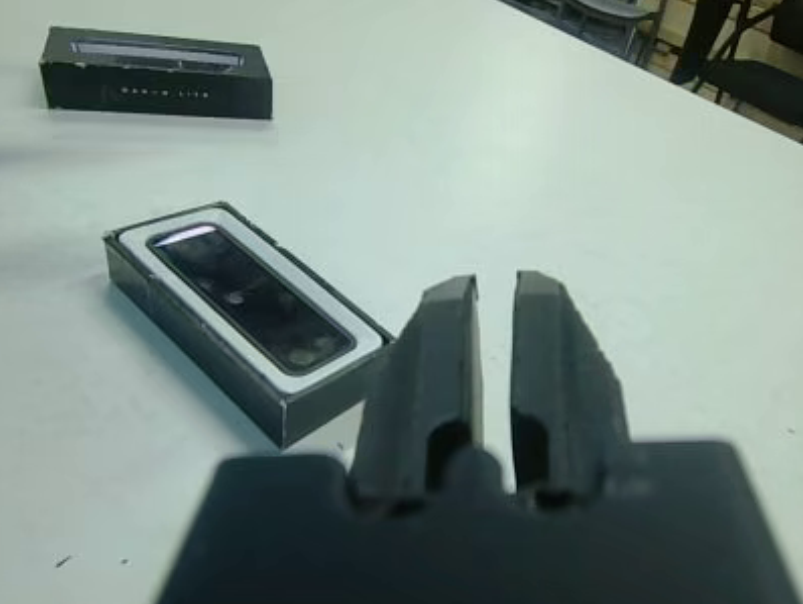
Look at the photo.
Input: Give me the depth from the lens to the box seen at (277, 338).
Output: About 20.1 cm from the camera.
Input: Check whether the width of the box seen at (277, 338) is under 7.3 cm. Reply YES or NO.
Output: YES
